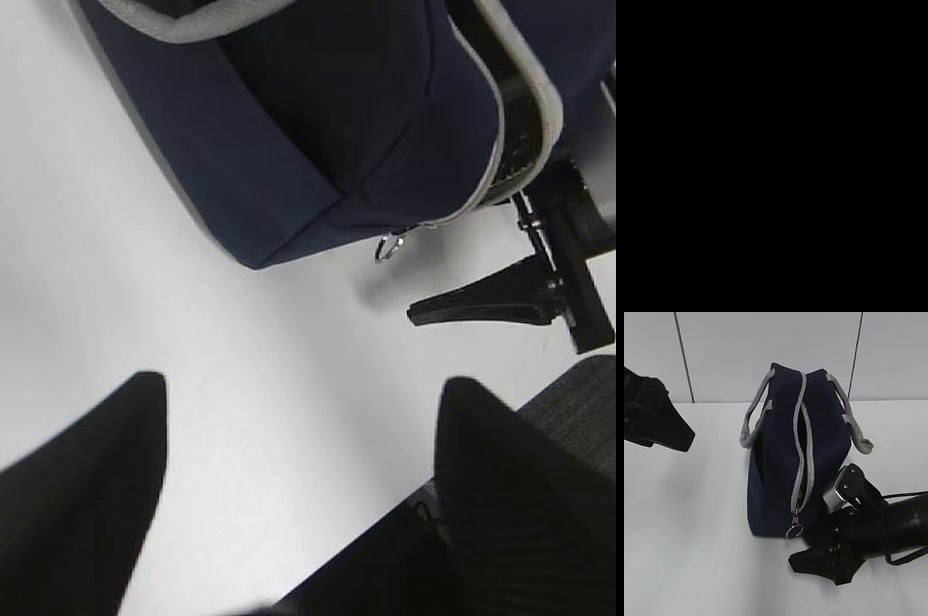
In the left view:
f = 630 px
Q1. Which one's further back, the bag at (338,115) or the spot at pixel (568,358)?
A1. spot at pixel (568,358)

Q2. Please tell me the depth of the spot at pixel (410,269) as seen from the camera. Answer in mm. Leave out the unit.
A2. 376

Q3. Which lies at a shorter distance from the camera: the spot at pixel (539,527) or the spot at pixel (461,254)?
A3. spot at pixel (539,527)

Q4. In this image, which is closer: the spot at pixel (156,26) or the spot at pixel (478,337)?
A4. spot at pixel (156,26)

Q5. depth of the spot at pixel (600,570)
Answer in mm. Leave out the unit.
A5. 65

